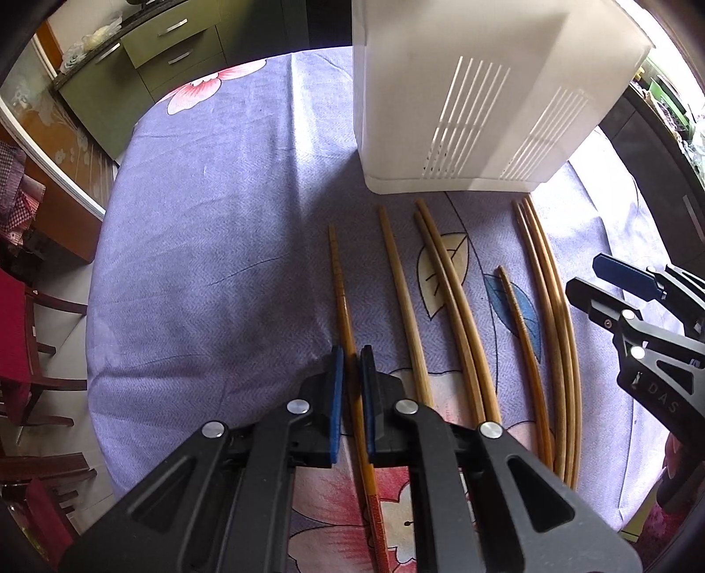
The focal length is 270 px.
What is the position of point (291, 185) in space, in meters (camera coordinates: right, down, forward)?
(-0.036, -0.064, 0.157)

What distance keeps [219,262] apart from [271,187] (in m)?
0.057

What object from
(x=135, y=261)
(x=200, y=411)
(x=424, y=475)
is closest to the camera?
(x=424, y=475)

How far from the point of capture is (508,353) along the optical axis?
5.11 inches

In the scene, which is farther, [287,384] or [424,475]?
[287,384]

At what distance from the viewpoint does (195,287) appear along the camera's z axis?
0.456 feet

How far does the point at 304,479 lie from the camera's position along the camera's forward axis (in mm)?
111

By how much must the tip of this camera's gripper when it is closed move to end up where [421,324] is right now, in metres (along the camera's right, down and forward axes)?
(0.037, -0.017, 0.004)

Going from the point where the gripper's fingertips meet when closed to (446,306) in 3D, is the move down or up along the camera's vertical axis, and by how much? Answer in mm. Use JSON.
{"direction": "up", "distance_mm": 25}

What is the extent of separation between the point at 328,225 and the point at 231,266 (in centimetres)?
6.1

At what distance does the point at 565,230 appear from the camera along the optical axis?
0.153 m

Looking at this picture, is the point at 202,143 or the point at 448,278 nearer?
the point at 448,278

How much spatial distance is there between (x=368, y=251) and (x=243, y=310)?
0.074 meters

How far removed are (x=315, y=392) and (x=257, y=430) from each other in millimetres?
28

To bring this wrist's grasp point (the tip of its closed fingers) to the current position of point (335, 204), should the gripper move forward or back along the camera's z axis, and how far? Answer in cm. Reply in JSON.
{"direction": "forward", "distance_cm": 2.3}

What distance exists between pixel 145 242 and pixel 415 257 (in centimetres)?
18.0

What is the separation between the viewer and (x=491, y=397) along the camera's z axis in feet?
0.393

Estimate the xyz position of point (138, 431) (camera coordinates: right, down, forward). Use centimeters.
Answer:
(-13.2, 8.9, 11.2)

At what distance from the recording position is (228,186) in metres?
0.160

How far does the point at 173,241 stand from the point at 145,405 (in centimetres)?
10.6

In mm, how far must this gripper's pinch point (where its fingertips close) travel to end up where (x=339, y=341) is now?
10

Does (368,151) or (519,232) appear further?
(519,232)

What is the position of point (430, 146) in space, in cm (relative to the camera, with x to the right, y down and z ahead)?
(3.9, -6.9, 11.5)

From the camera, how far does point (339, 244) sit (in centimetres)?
14.6

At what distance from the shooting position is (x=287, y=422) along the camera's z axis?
73mm

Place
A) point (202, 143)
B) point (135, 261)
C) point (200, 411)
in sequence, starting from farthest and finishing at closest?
point (202, 143), point (135, 261), point (200, 411)

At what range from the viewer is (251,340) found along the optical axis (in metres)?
0.131
